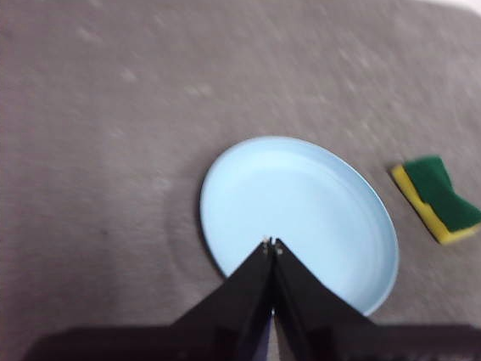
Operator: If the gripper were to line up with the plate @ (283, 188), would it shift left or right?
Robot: Right.
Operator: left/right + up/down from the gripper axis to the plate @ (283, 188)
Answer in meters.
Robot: 0.012 meters to the right, 0.084 meters down.
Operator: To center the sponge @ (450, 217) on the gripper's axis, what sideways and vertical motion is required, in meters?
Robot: 0.201 meters to the right, 0.127 meters down.
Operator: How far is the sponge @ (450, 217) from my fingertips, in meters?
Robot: 0.364 meters.
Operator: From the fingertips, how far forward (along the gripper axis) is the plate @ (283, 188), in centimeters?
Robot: 25.8 centimeters.
